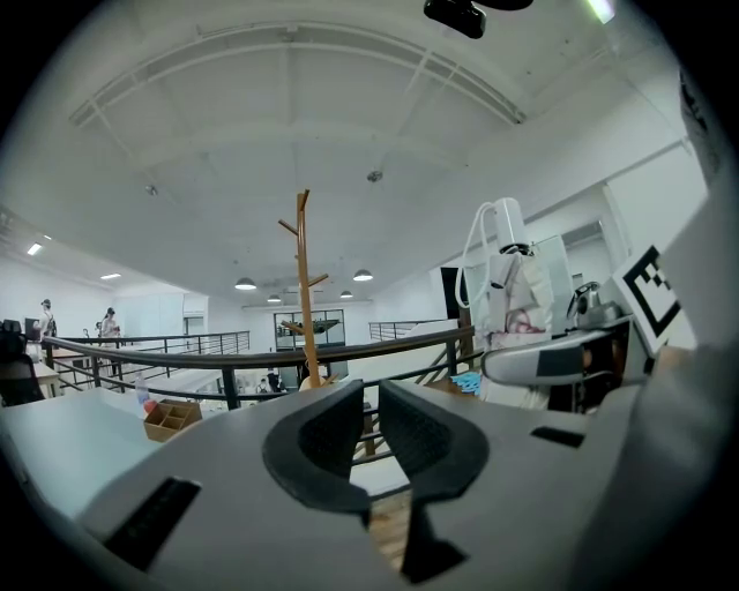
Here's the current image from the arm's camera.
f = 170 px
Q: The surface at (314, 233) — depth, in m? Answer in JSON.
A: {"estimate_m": 4.364}
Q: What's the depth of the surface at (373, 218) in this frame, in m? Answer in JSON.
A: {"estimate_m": 4.146}
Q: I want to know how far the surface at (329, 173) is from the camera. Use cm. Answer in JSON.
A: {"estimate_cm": 266.9}
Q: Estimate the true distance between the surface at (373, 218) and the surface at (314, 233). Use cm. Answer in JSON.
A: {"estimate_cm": 158.8}
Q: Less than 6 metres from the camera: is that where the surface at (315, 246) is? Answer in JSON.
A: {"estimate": true}
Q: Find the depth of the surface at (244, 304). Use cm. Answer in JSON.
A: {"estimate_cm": 647.0}
